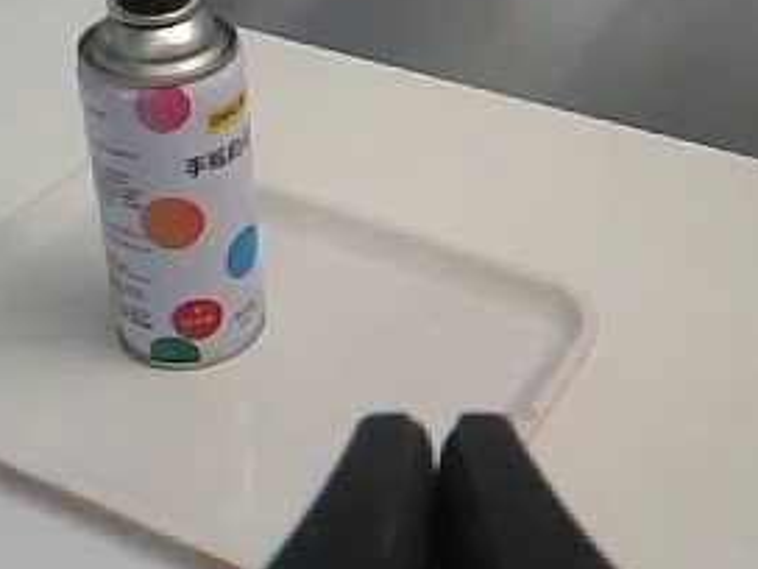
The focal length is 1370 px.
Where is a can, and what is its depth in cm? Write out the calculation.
Position in the image: (160, 65)
Edges: (94, 169), (248, 147)
Size in pixels = √((248 − 94)² + (169 − 147)²) = 156 px
Actual size ≈ 5.5 cm
Distance from the camera = focal length × actual size / size in pixels = 1370 × 5.5 / 156 = 48.3 cm
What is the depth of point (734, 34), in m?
0.854
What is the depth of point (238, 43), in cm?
48.6
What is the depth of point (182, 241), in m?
0.501
